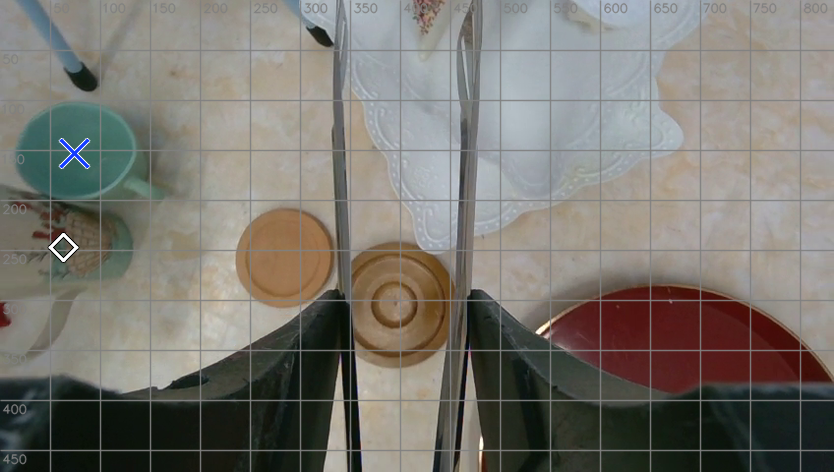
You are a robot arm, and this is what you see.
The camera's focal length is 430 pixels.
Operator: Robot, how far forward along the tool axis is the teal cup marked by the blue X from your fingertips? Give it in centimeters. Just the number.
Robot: 22.4
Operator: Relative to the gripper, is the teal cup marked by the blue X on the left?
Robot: Yep
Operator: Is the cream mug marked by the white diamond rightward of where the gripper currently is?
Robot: Nope
